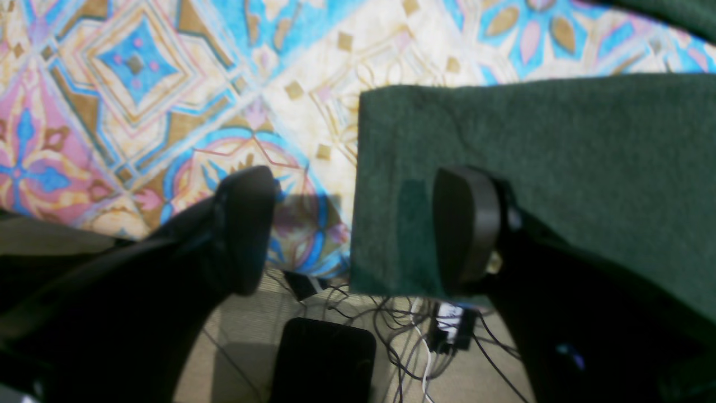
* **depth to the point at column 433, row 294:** 16.0 centimeters
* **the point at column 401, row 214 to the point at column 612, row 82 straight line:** 11.8 centimeters
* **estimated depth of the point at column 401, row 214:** 15.4 centimeters
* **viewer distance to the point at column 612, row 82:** 14.3 centimeters
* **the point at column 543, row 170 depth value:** 15.3 centimeters
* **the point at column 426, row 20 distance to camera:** 14.3 centimeters
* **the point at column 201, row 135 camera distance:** 15.9 centimeters
